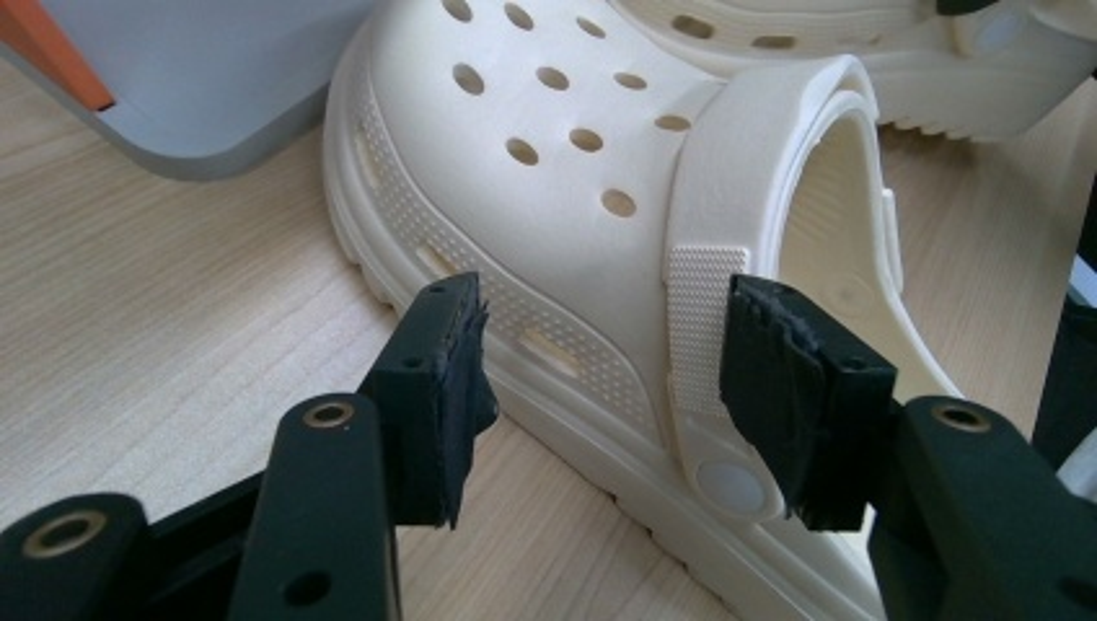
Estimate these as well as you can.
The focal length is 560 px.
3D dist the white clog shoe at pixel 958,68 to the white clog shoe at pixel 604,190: 22.3 centimeters
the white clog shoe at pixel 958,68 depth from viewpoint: 25.0 centimeters
